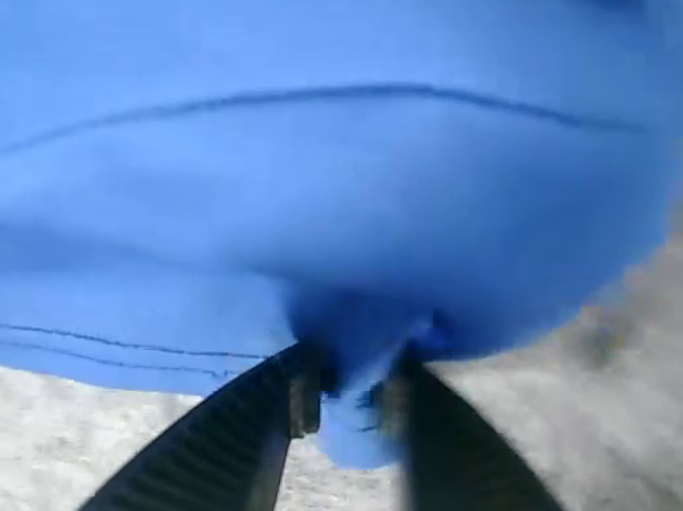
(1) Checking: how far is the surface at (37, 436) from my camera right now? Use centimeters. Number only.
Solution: 16.5
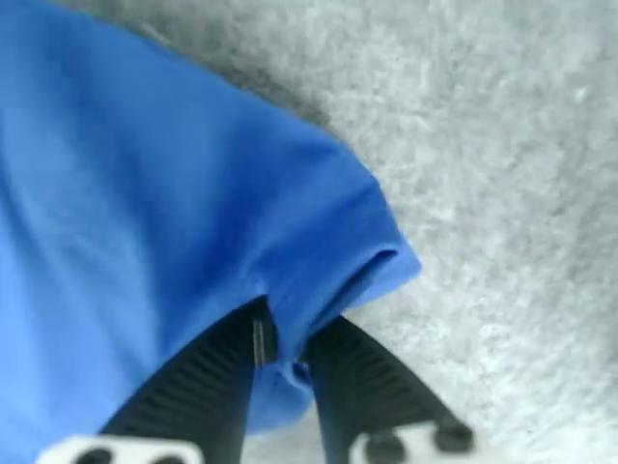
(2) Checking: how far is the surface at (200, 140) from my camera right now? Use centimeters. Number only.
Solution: 10.4
